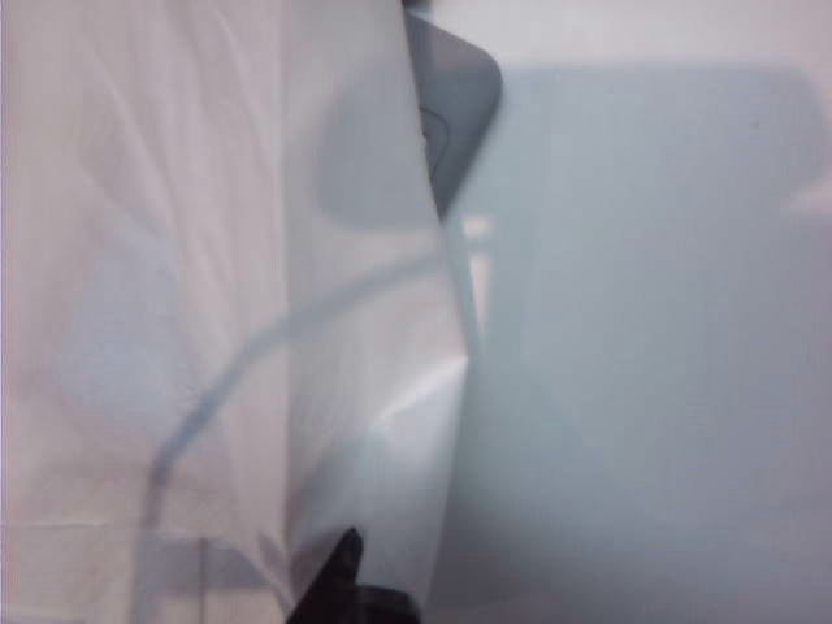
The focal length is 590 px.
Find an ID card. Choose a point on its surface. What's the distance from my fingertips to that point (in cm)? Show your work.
Where the fingertips would meet: pixel (368, 540), depth ≈ 9.6 cm
ID card: pixel (458, 90), depth ≈ 12.1 cm
Ahead = object depth - fingertip depth = 12.1 - 9.6 = 2.5 cm
Right of the fingertips ≈ 1.6 cm
Down from the fingertips ≈ -8.2 cm
Straight-line distance = √(ahead² + right² + down²) = √(2.5² + 1.6² + (-8.2)²) = 8.7 cm
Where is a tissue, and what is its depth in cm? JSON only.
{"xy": [195, 260], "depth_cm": 12.8}
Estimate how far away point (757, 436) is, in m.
0.126
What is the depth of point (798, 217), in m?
0.123
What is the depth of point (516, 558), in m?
0.131
